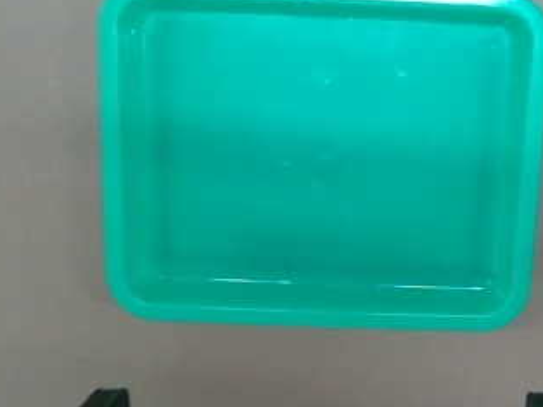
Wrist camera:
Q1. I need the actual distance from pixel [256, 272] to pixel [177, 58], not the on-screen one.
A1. 18.4 cm.

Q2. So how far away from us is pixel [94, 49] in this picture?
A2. 53.7 cm.

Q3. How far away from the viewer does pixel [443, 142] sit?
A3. 51.9 cm.

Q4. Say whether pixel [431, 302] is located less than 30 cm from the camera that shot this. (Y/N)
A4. N.

